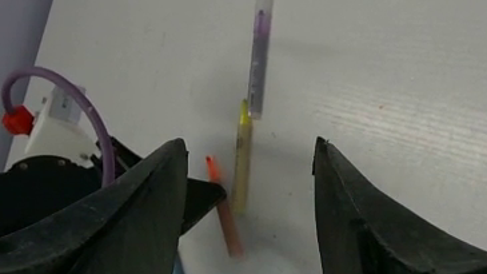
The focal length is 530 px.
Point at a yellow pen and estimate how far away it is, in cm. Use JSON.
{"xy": [246, 127], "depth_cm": 49.7}
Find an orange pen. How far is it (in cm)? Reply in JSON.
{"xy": [224, 214], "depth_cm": 49.1}
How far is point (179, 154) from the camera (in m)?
0.139
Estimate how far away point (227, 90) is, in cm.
52.6
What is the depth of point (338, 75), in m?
0.448
